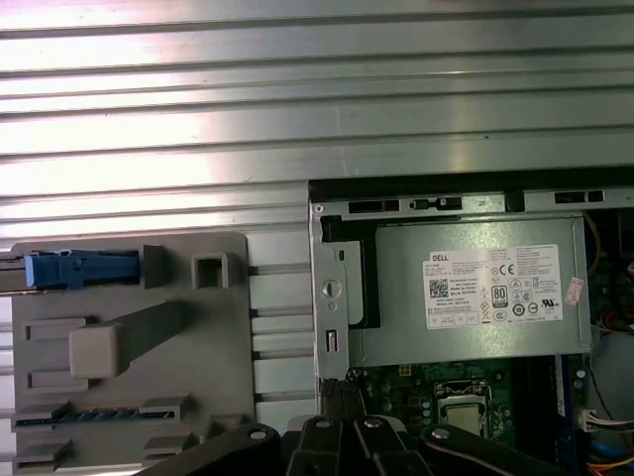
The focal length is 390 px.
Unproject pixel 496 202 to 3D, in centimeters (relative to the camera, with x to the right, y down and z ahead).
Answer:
(9.5, -2.1, 20.7)

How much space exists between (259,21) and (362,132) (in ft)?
0.48

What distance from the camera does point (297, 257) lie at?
0.37 m

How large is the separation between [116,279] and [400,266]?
21.4 cm

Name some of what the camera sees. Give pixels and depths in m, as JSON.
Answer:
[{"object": "holder", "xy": [130, 347], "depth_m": 0.246}]

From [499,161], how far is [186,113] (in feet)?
1.00

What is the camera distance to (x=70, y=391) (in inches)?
13.59

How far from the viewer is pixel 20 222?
0.37 metres

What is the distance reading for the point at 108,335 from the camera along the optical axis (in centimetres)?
22.4

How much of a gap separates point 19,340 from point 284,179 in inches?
11.27

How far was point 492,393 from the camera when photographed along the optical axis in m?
0.35

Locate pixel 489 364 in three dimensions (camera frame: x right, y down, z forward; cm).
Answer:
(15.8, 11.1, 35.5)

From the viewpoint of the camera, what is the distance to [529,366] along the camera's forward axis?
353 millimetres

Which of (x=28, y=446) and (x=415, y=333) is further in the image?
(x=28, y=446)

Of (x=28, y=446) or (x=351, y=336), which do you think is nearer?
(x=351, y=336)

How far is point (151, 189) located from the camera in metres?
0.37

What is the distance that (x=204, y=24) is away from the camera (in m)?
0.38

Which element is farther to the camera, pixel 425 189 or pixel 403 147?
pixel 403 147
